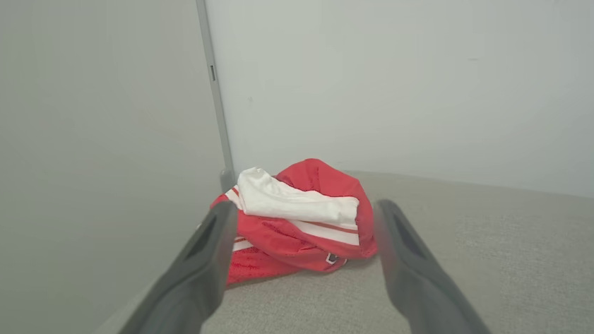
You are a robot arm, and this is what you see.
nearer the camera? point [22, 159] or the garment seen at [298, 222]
garment seen at [298, 222]
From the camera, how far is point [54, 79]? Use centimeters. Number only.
59.9
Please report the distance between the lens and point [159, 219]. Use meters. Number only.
0.830
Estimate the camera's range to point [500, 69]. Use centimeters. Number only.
60.6
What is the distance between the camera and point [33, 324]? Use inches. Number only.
23.9
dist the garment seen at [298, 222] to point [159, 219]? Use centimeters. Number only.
59.1
